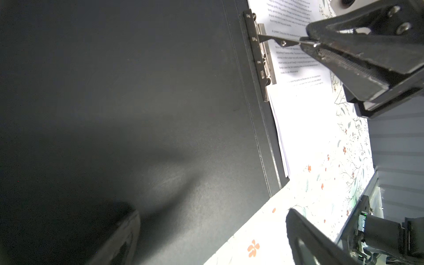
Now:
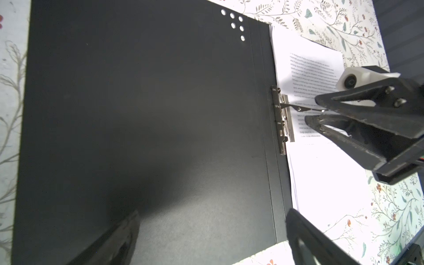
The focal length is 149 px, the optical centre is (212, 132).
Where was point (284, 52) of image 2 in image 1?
out of view
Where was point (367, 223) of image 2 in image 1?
[335, 184]
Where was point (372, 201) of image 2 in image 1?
[339, 163]
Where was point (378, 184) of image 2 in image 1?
[344, 147]
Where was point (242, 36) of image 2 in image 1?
out of view
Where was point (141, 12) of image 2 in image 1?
out of view
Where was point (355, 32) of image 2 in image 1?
out of view
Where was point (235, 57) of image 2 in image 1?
out of view
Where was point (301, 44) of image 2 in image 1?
out of view
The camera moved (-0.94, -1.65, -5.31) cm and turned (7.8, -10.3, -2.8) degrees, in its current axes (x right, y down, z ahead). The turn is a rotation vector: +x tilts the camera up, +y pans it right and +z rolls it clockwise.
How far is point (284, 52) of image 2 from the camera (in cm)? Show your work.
In image 1: out of view, so can't triangulate
Estimated depth ≈ 25.9 cm
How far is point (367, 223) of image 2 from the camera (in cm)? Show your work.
In image 1: (335, 184)
Lens distortion: small, but non-square pixels can throw off triangulation
Estimated depth ≈ 28.8 cm
